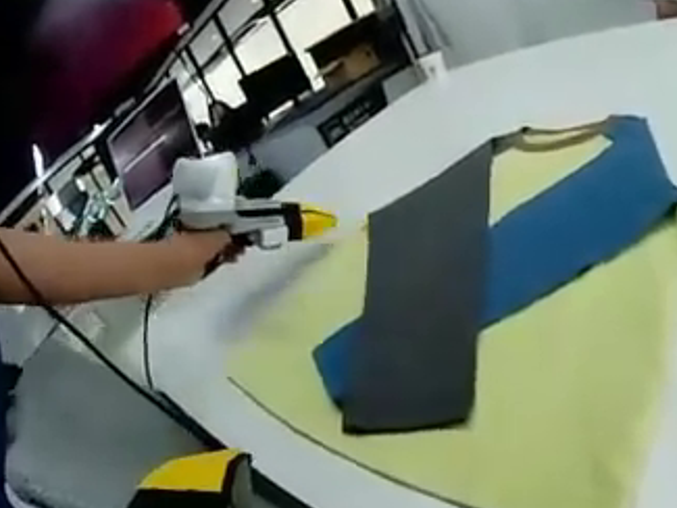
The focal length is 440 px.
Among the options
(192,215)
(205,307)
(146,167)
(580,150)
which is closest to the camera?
(580,150)

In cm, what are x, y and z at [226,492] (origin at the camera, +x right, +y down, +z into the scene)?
(-3.1, 5.5, 9.2)

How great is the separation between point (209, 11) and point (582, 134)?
19.084ft

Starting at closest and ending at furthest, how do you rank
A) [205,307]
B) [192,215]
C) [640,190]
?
[640,190]
[192,215]
[205,307]

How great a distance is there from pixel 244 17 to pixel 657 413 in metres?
5.699

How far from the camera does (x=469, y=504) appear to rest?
183 mm

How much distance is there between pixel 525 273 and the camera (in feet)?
0.980

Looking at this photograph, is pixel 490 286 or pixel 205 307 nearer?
pixel 490 286

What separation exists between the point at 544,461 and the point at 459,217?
11.30 inches

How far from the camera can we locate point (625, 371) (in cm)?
18.6

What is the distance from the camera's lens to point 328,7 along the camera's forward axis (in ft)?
13.689

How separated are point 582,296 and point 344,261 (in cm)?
28.8

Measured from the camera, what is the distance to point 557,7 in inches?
91.64

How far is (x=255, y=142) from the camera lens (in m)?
2.969

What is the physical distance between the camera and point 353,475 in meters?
0.242

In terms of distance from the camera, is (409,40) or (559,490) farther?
(409,40)

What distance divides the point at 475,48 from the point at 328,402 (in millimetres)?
3006

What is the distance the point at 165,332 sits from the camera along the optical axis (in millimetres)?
669

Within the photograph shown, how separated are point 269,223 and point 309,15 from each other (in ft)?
15.136

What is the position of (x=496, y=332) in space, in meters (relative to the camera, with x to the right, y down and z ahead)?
(0.102, 0.052, 0.269)

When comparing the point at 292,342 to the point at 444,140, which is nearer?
the point at 292,342

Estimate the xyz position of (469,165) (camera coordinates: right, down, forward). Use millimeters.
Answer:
(162, -113, 528)

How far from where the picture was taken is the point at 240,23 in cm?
490.3
